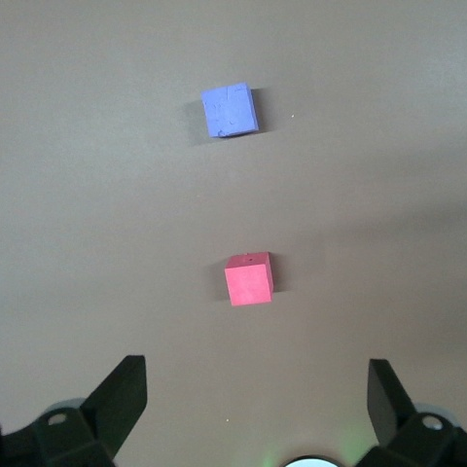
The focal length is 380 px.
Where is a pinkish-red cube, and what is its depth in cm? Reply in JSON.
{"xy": [246, 271], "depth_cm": 54.4}
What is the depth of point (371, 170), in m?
0.56
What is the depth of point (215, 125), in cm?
49.2
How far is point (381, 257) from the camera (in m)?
0.59
